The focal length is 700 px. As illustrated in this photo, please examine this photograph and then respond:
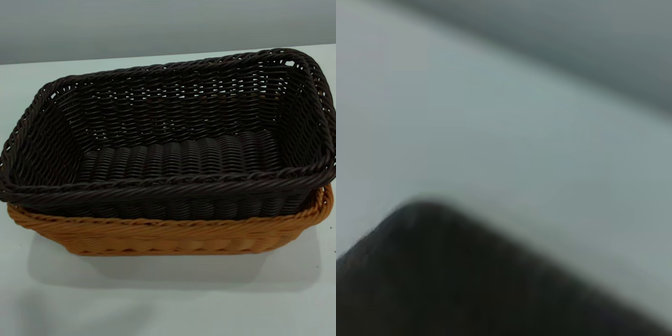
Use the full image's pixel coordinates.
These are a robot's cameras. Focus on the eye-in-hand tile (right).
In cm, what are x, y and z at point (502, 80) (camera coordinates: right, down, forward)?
(-0.2, -10.2, 81.1)

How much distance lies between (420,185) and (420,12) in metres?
0.280

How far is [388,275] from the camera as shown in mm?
639

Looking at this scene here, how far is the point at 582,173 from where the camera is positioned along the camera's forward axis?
0.721 metres

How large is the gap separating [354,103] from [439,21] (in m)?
0.163

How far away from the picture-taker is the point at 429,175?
74.1 centimetres

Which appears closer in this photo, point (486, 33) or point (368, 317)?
point (368, 317)

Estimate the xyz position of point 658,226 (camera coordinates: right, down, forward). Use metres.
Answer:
(0.150, 0.057, 0.674)

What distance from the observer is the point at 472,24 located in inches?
34.42

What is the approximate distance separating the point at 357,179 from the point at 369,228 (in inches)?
2.58

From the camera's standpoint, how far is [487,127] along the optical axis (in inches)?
30.40

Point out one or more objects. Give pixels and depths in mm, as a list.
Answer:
- black basket [481, 335]: 602 mm

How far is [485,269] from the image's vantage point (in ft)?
2.019

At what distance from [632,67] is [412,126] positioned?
9.95 inches

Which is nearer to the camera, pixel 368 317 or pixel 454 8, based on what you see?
pixel 368 317

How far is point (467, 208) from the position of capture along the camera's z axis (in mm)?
711

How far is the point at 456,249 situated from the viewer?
0.627 m
